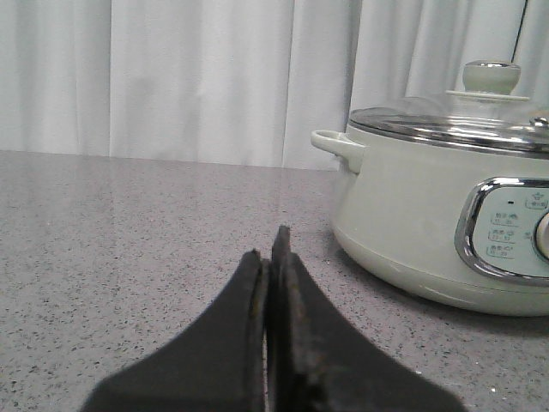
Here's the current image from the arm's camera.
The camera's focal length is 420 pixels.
[INFO] depth margin the spot at pixel column 312, row 87 over the spot at pixel column 279, row 398: 0.675 metres
[INFO] the spot at pixel column 312, row 87 / the spot at pixel column 407, row 301 distance: 0.493 metres
[INFO] estimated 3D distance, the spot at pixel column 123, row 269 to the spot at pixel column 279, row 398: 0.313 metres
[INFO] nearer to lens (the spot at pixel column 367, row 241 / the spot at pixel column 153, row 321): The spot at pixel column 153, row 321
[INFO] camera-nearest of the spot at pixel column 407, row 301 and the spot at pixel column 411, row 89: The spot at pixel column 407, row 301
[INFO] the spot at pixel column 123, row 269 depth from viewpoint: 0.362 metres
[INFO] 3D dist the spot at pixel column 153, row 321 to the spot at pixel column 367, row 241: 0.176 metres
